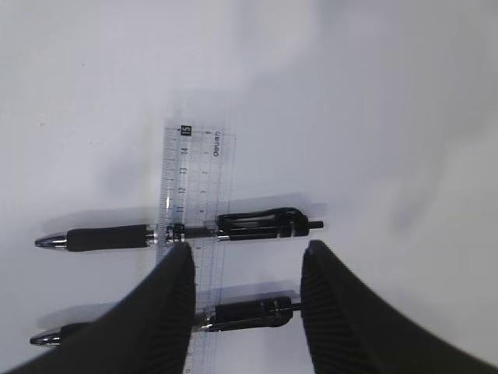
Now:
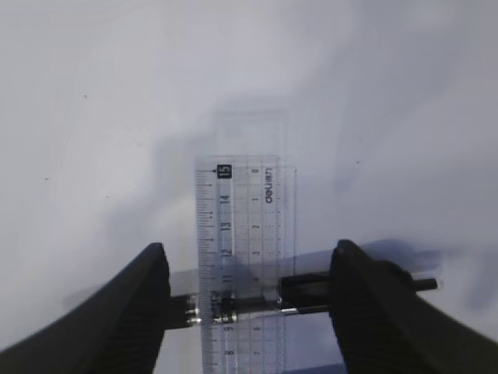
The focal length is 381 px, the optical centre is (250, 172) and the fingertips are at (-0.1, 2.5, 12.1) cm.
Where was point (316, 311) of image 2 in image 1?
[243, 239]
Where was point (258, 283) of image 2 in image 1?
[203, 214]
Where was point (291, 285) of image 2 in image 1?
[226, 219]
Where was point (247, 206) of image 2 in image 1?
[200, 158]
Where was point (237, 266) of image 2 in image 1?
[189, 201]
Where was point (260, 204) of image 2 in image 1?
[209, 156]
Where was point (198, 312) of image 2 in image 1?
[156, 236]
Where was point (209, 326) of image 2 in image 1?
[163, 245]
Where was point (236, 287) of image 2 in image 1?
[185, 217]
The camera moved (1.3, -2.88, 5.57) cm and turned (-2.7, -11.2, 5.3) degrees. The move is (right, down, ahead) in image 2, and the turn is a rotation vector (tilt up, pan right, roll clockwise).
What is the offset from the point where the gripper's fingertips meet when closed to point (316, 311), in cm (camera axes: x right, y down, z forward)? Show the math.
In image 1: (243, 239)
Lens distortion: small
Corrected for the turn = (243, 239) rotated by (2.7, 11.2, -5.3) degrees = (323, 218)
Shift in y = 218 − 311 = -93 px
Pixels from centre = 218 − 172 = 46 px
Depth = (focal length × move down − pixels from centre × move ahead) / shift = (381 × (-2.88) − 46 × 5.57) / (-93) = (-1097.28 − 256.22) / (-93) = -1353.5 / (-93) = 14.6 cm
Right of the camera = (x − centre x) × depth / focal length = (316 − 250) × 14.6 / 381 = 2.5 cm
Down from the camera = (y − centre y) × depth / focal length = (311 − 172) × 14.6 / 381 = 5.3 cm
Offset = (right, down, depth) − fingertips = (2.5, 5.3, 14.6) − (-0.1, 2.5, 12.1) = (2.6, 2.8, 2.5) cm
Would closing now pinch that exact spot? no
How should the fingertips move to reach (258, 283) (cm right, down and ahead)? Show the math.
In image 1: (203, 214)
Lens distortion: small
Corrected for the turn = (203, 214) rotated by (2.7, 11.2, -5.3) degrees = (281, 196)
Shift in y = 196 − 283 = -87 px
Pixels from centre = 196 − 172 = 24 px
Depth = (focal length × move down − pixels from centre × move ahead) / shift = (381 × (-2.88) − 24 × 5.57) / (-87) = (-1097.28 − 133.68) / (-87) = -1230.96 / (-87) = 14.1 cm
Right of the camera = (x − centre x) × depth / focal length = (258 − 250) × 14.1 / 381 = 0.3 cm
Down from the camera = (y − centre y) × depth / focal length = (283 − 172) × 14.1 / 381 = 4.1 cm
Offset = (right, down, depth) − fingertips = (0.3, 4.1, 14.1) − (-0.1, 2.5, 12.1) = (0.4, 1.6, 2.0) cm
Would closing now pinch that exact spot? no
